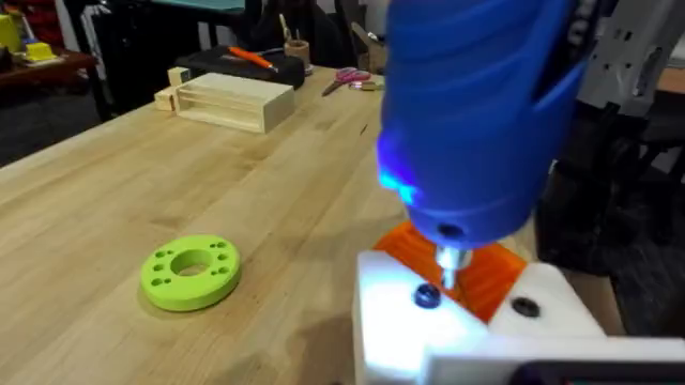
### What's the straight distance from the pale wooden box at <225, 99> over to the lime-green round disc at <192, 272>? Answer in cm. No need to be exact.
39

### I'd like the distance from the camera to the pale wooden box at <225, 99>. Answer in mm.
678

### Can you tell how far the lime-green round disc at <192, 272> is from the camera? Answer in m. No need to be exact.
0.38

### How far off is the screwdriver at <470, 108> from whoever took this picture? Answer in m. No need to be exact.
0.10

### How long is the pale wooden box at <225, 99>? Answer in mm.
212

